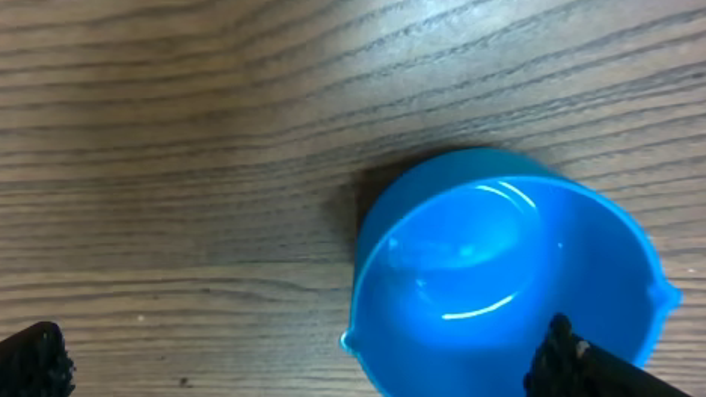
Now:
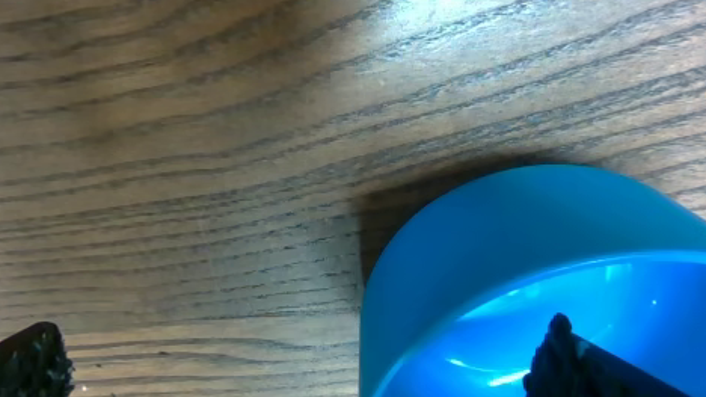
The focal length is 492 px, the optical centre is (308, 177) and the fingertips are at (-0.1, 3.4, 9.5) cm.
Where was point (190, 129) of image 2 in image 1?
[248, 117]
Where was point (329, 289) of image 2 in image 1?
[333, 242]
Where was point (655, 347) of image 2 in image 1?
[558, 287]
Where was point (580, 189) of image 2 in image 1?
[510, 174]
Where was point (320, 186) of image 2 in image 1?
[332, 162]
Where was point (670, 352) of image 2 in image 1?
[565, 286]
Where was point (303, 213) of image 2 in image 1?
[319, 182]
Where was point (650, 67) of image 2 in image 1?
[549, 92]
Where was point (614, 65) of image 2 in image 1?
[526, 90]
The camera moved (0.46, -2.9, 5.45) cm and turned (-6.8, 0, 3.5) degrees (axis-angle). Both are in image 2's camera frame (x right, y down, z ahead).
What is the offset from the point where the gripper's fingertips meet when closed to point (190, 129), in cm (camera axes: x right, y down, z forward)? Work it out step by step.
Same point in image 1: (248, 117)
Lens distortion: small
Corrected for the turn = (248, 117) rotated by (6.8, 0, -3.5) degrees = (241, 61)
Shift in y = 61 - 129 = -68 px
Pixels from centre = 61 - 177 = -116 px
Depth = (focal length * move down - pixels from centre * move ahead) / shift = (492 * (-2.9) - (-116) * 5.45) / (-68) = (-1426.8 - (-632.2)) / (-68) = -794.6 / (-68) = 11.7 cm
Right of the camera = (x - centre x) * depth / focal length = (190 - 308) * 11.7 / 492 = -2.8 cm
Down from the camera = (y - centre y) * depth / focal length = (129 - 177) * 11.7 / 492 = -1.1 cm
From the fingertips = (right, down, depth) - fingertips = (-2.8, -1.1, 11.7) - (-0.1, 3.4, 9.5) = (-2.7, -4.5, 2.2) cm
Between the fingers? no
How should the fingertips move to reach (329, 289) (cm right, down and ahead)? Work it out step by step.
Same point in image 1: (333, 242)
Lens distortion: small
Corrected for the turn = (333, 242) rotated by (6.8, 0, -3.5) degrees = (335, 182)
Shift in y = 182 - 289 = -107 px
Pixels from centre = 182 - 177 = 5 px
Depth = (focal length * move down - pixels from centre * move ahead) / shift = (492 * (-2.9) - 5 * 5.45) / (-107) = (-1426.8 - 27.25) / (-107) = -1454.05 / (-107) = 13.6 cm
Right of the camera = (x - centre x) * depth / focal length = (329 - 308) * 13.6 / 492 = 0.6 cm
Down from the camera = (y - centre y) * depth / focal length = (289 - 177) * 13.6 / 492 = 3.1 cm
From the fingertips = (right, down, depth) - fingertips = (0.6, 3.1, 13.6) - (-0.1, 3.4, 9.5) = (0.7, -0.3, 4.1) cm
Between the fingers? no
